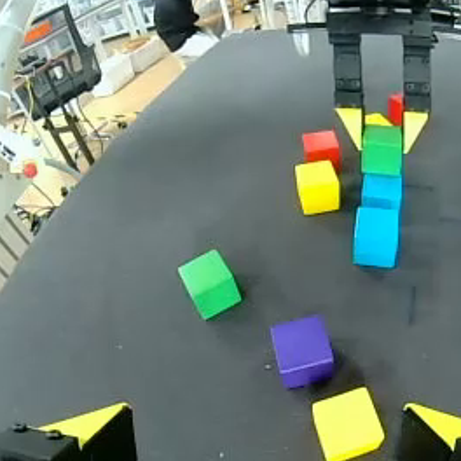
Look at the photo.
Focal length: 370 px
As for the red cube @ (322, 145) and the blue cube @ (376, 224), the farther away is the red cube.
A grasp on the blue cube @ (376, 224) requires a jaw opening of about 1 in.
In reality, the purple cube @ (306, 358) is 1 in wide.
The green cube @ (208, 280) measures 1 in across.
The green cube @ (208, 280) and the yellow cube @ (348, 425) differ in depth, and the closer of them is the yellow cube.
